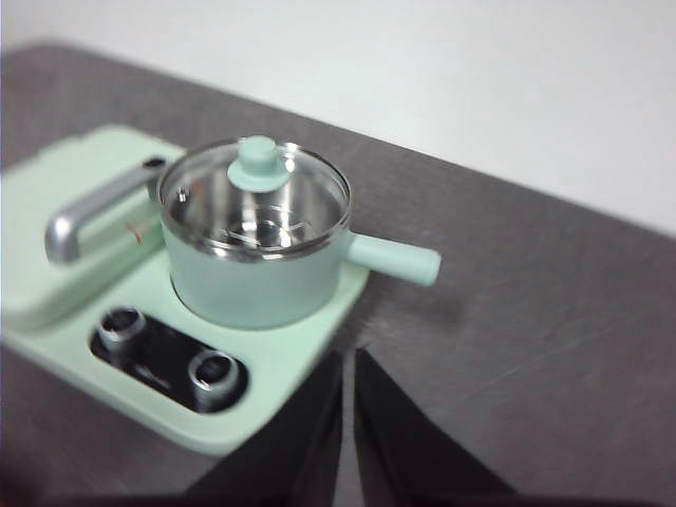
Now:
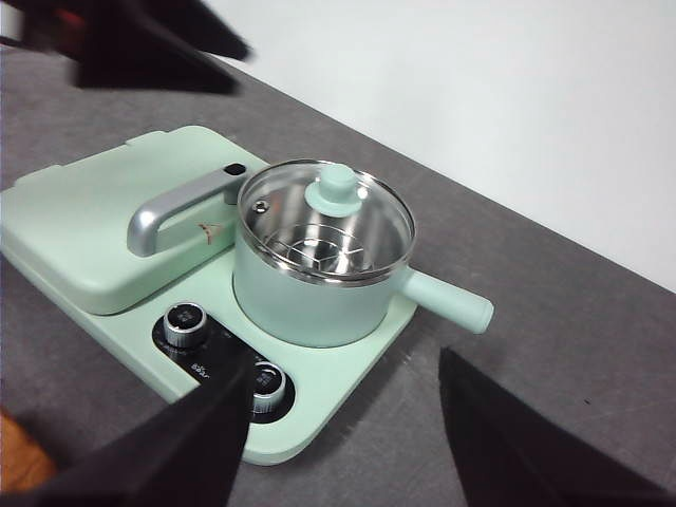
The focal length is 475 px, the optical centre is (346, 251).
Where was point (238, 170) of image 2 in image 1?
[157, 164]
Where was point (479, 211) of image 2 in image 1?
[422, 170]
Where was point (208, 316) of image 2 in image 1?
[147, 316]
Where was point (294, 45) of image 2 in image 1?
[208, 31]
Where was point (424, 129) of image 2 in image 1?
[355, 97]
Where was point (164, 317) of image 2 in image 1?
[98, 325]
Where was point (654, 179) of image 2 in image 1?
[584, 109]
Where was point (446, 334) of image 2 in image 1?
[404, 295]
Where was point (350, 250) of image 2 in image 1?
[290, 226]
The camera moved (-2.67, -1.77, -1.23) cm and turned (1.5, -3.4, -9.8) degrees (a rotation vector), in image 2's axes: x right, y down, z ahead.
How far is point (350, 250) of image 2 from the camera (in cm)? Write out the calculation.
Match in image 1: (290, 226)
Lens distortion: small
With the camera's turn undone = (290, 226) rotated by (-1.5, 3.4, 9.8) degrees = (322, 232)
Disparity in x = 322 - 350 = -28 px
Pixels from centre = 322 - 346 = -24 px
Depth = (focal length * move right - pixels from centre * move ahead) / disparity = (475 * (-2.67) - (-24) * (-1.23)) / (-28) = (-1268.25 - 29.52) / (-28) = -1297.77 / (-28) = 46.3 cm
